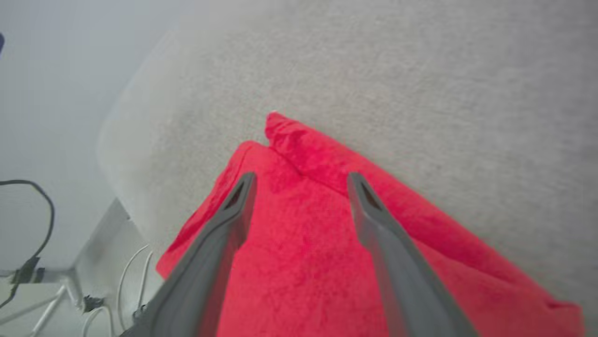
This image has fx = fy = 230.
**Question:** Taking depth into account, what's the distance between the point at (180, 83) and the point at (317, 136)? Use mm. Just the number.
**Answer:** 270

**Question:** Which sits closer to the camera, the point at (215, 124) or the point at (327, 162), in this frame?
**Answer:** point at (327, 162)

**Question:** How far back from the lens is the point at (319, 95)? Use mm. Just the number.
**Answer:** 203

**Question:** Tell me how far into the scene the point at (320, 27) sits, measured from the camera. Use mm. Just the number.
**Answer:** 237

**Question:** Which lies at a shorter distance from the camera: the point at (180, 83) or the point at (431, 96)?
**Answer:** point at (431, 96)

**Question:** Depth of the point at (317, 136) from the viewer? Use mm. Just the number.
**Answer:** 170

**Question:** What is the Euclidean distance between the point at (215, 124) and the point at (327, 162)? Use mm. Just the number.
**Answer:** 158

